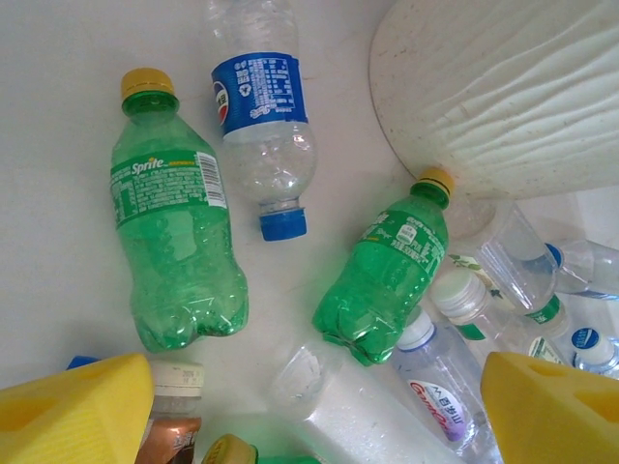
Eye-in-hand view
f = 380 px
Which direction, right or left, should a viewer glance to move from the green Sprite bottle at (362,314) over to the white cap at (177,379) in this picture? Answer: Left
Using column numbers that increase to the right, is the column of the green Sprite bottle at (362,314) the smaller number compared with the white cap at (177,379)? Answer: No
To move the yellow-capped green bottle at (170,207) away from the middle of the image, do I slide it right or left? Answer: Left
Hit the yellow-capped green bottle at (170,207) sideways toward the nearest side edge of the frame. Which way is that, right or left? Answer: Left
